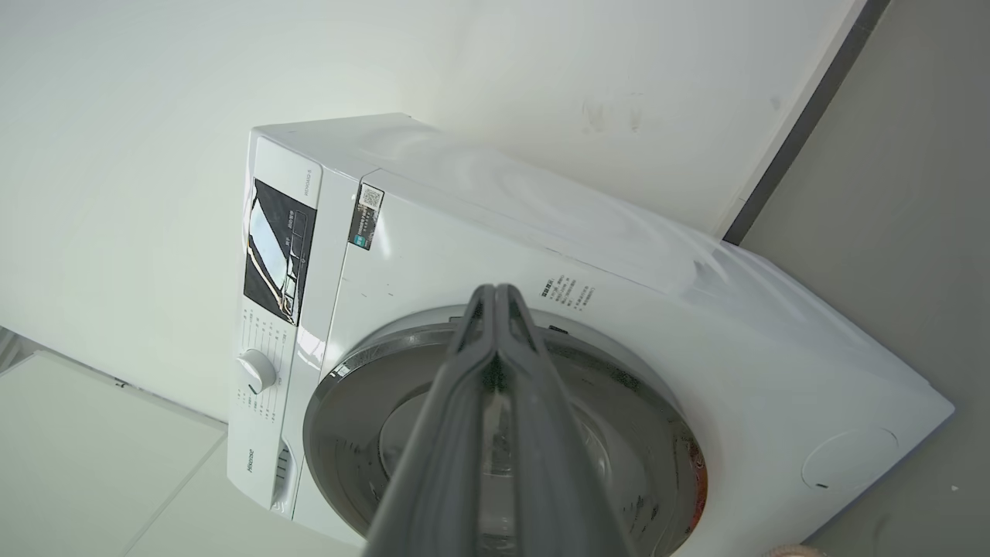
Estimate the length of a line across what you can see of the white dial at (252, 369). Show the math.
Real size ≈ 5.2 cm
Edges: (241, 354), (266, 387)
Apparent size = sqrt((266 - 241)^2 + (387 - 354)^2) = 41 px
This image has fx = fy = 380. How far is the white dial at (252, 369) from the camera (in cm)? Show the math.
Distance from the camera = focal length * real size / apparent size = 380 * 5.2 / 41 = 48.2 cm
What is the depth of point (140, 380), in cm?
132.9
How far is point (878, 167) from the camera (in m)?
0.63
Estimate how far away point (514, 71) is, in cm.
84.5
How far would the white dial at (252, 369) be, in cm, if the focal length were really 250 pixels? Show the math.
Distance from the camera = focal length * real size / apparent size = 250 * 5.2 / 41 = 31.7 cm
